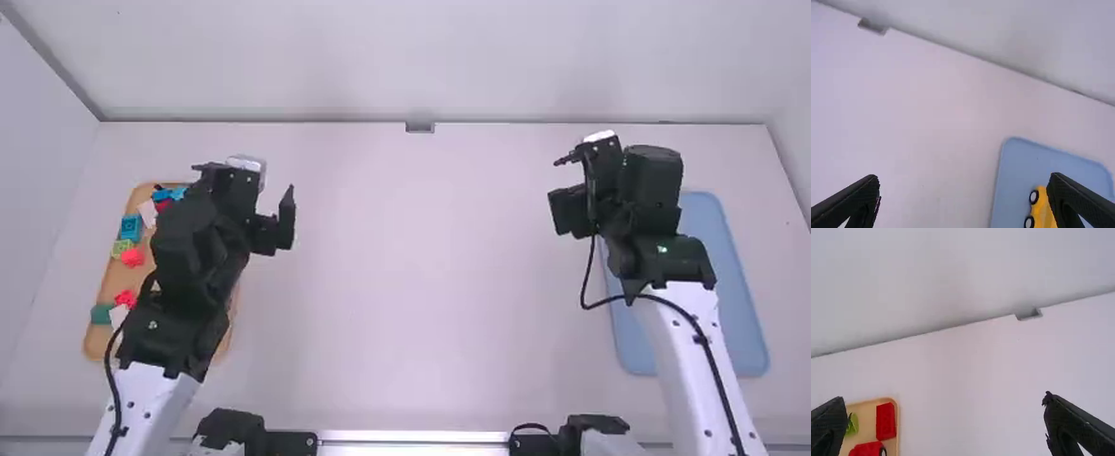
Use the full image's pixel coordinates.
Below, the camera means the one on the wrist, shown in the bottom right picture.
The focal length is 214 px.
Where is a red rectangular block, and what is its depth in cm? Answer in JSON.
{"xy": [886, 421], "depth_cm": 40.6}
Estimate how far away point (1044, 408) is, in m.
0.40
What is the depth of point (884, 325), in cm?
58.4
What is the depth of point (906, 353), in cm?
55.2
